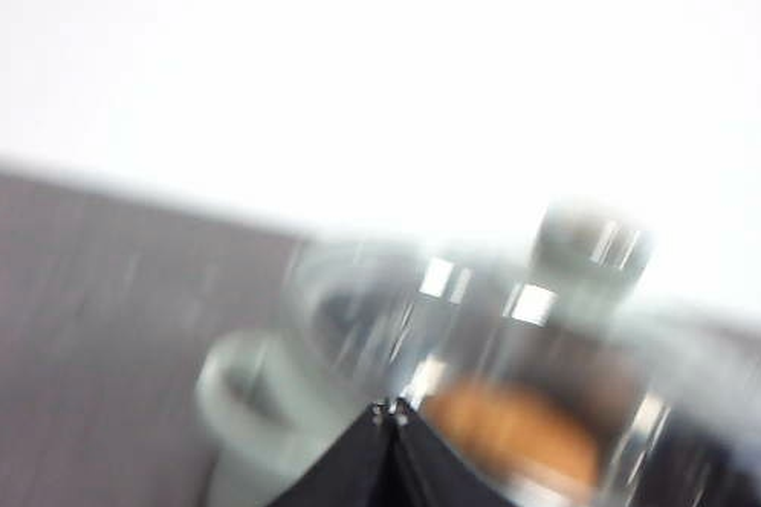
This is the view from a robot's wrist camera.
- If the gripper were lined up over the steamer at (271,419) but meant to reach the orange-brown potato at (515,434), which way should it shift in the image, left or right?
- right
- Between the orange-brown potato at (515,434) and the image centre, which has the smaller pixel x-coordinate, the object or the centre?
- the centre
